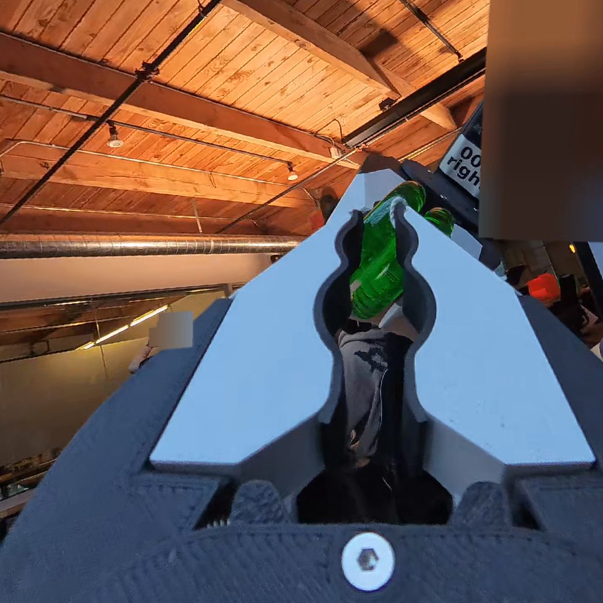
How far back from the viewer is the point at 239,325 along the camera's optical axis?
9.3cm

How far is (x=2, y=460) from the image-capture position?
4768 mm

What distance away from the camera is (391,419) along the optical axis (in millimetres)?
1487

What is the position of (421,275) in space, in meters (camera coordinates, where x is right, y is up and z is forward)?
(0.028, 0.006, 0.098)

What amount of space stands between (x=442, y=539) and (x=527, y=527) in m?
0.02

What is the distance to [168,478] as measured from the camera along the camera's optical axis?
71 mm

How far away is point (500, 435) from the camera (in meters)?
0.07

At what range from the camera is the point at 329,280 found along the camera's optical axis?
0.330ft

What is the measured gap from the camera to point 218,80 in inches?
149.50

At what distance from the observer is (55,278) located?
17.627 feet

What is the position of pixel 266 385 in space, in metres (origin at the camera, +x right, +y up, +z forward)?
(-0.005, -0.014, 0.080)

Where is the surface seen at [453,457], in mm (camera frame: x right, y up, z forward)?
(24, -24, 68)

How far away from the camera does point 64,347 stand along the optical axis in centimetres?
539.4
